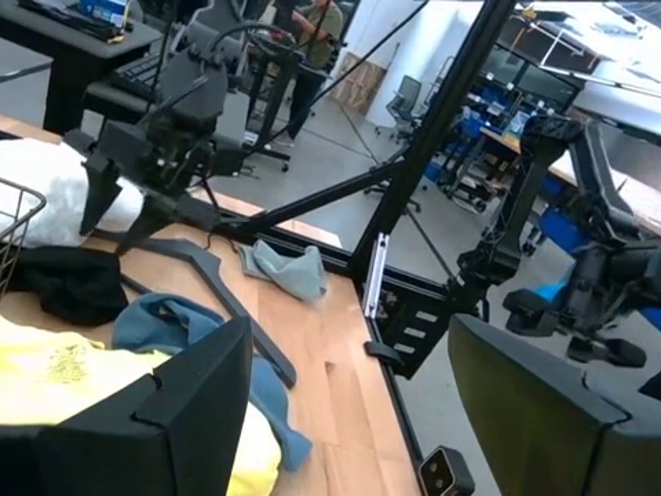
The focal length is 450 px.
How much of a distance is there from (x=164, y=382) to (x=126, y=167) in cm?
43.0

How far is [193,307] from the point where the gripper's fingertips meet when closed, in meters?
0.411

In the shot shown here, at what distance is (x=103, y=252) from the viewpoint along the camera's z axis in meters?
0.516

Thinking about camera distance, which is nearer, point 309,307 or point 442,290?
point 309,307

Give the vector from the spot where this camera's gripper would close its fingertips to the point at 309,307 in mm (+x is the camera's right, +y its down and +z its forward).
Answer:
(-38, 74, 586)

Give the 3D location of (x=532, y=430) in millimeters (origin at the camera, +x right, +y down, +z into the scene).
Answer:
(33, 30, 75)

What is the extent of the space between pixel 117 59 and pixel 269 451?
0.991m

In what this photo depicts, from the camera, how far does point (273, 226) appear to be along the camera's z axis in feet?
2.721

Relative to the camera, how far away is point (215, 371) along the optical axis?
0.249 feet

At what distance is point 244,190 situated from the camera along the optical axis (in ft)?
11.000

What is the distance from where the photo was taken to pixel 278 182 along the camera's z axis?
3823 mm

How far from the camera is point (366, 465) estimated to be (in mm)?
477

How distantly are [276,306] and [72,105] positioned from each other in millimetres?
714

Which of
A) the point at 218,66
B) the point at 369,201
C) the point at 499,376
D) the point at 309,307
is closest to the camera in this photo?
the point at 499,376

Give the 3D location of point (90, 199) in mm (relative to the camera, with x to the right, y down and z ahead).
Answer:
(-263, -53, 472)

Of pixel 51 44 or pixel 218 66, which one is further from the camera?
pixel 51 44

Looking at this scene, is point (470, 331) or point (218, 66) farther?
point (218, 66)

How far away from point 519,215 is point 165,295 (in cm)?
63.8

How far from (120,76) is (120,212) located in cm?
61.2

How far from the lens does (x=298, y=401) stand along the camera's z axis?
0.512 m

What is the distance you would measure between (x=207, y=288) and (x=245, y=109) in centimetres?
91.0

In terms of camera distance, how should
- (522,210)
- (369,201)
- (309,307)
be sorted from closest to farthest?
1. (309,307)
2. (522,210)
3. (369,201)

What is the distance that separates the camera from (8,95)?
2998 millimetres

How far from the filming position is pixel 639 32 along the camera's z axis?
5083 mm

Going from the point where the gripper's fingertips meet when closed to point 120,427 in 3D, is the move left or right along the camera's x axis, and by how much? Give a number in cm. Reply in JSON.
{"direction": "left", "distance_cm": 3.1}

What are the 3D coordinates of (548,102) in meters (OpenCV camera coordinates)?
(2.706, -1.805, 5.677)

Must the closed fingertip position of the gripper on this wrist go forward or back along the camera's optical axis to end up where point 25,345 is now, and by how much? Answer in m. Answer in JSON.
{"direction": "forward", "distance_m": 0.242}
